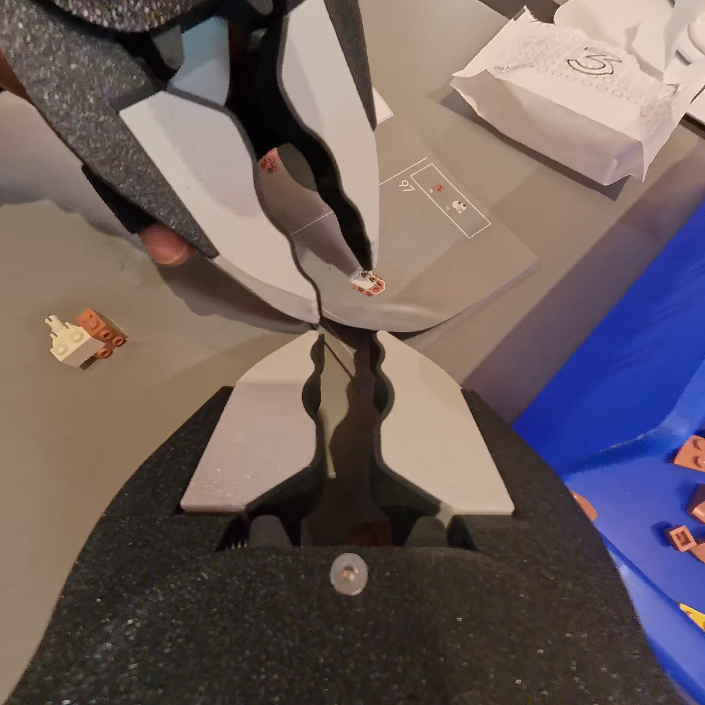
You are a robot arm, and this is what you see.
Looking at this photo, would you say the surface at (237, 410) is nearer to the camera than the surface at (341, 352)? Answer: Yes
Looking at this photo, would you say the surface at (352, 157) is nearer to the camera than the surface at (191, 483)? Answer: No
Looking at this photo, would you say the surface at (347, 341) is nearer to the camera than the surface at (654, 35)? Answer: Yes
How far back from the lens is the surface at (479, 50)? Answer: 242 mm
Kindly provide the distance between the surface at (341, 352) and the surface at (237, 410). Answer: 81 mm
